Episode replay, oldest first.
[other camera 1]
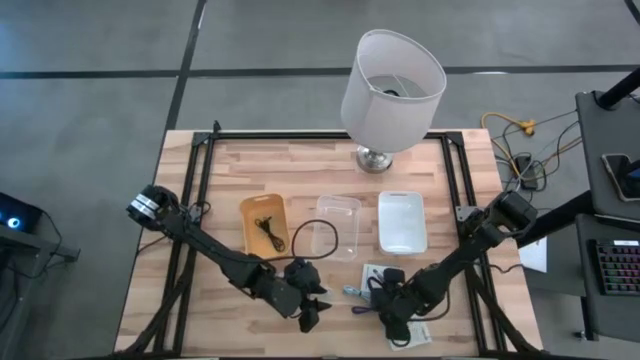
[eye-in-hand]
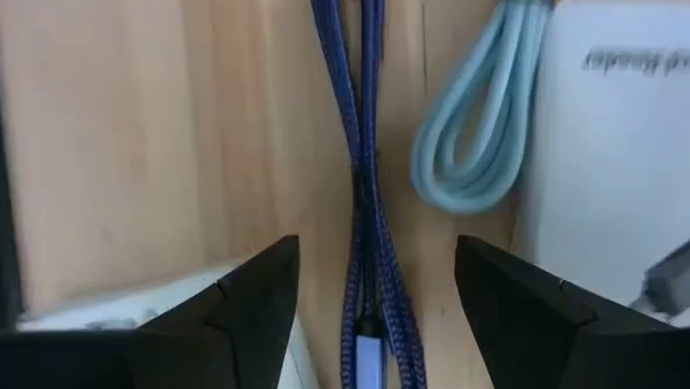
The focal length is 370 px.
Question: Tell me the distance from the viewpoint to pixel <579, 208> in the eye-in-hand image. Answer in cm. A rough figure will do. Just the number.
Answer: 9

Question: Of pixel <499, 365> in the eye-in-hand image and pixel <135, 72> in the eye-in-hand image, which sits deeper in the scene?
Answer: pixel <135, 72> in the eye-in-hand image

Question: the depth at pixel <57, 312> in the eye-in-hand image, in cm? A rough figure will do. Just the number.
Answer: 13

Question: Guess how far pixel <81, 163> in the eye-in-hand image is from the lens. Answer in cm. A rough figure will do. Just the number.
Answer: 13

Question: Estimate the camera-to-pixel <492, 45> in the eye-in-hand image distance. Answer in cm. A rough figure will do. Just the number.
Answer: 9

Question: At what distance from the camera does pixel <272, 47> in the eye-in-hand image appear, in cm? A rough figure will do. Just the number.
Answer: 11

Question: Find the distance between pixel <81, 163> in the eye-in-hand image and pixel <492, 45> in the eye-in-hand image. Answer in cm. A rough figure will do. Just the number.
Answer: 13

